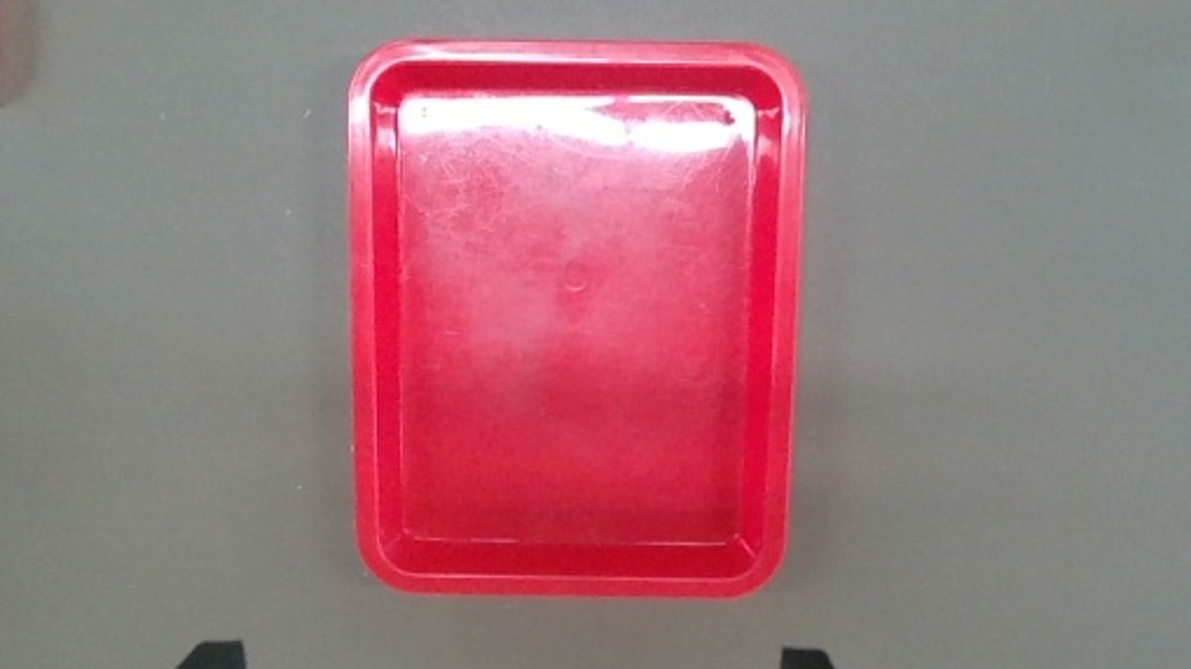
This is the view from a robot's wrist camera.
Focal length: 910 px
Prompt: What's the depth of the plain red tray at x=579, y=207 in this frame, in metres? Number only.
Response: 0.556

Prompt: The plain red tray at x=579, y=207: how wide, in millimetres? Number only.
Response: 262

